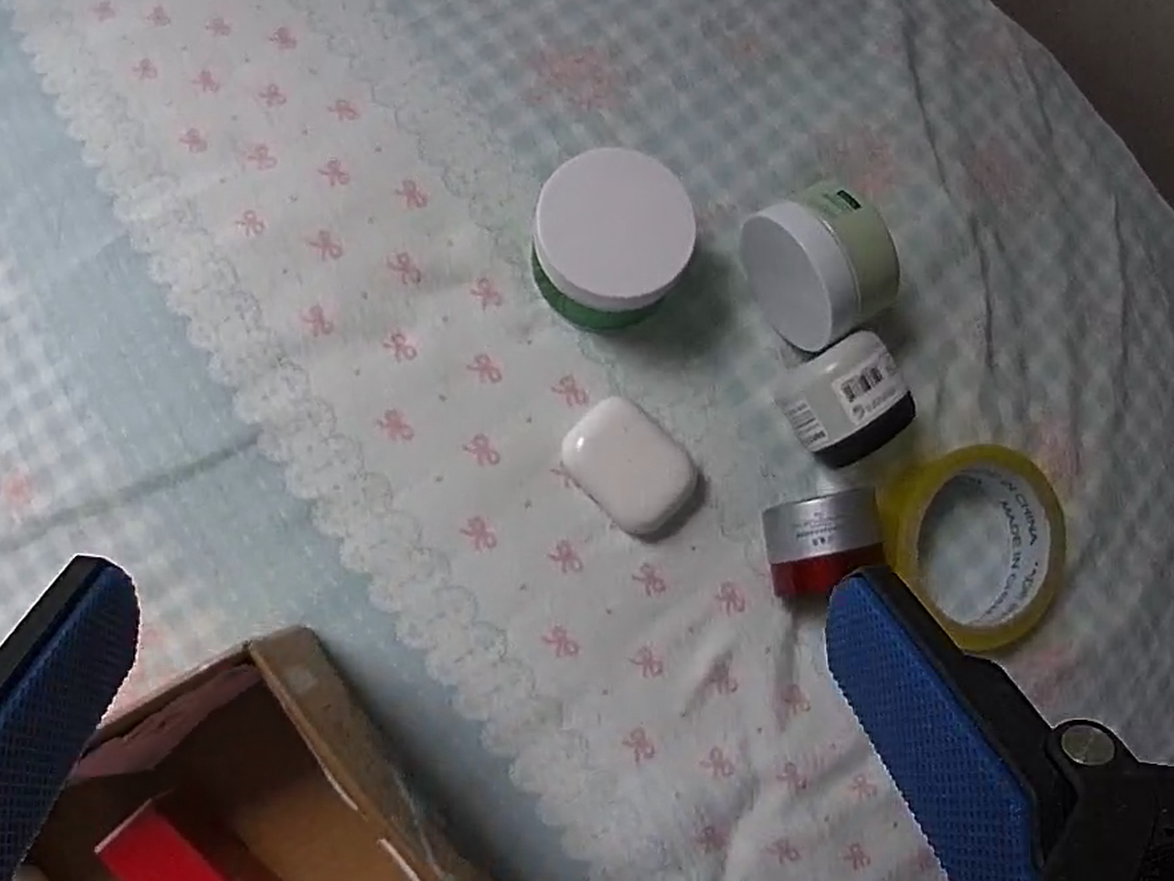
> Is the width of the white lid seen at (614,213) under 10 centimetres? Answer yes or no.
Yes.
> vertically in the picture, does the yellow tape roll seen at (1000,477) go down or up to reach the cardboard box seen at (267,737)?
Down.
> Consider the red box seen at (169,857). Is the white lid seen at (614,213) to its right or its left in the image?
Right.
> is the yellow tape roll seen at (1000,477) left or right of the white lid seen at (614,213) in this picture?
Right.
> which way does the cardboard box seen at (267,737) need to move to get to the white lid seen at (614,213)? left or right?
Right.
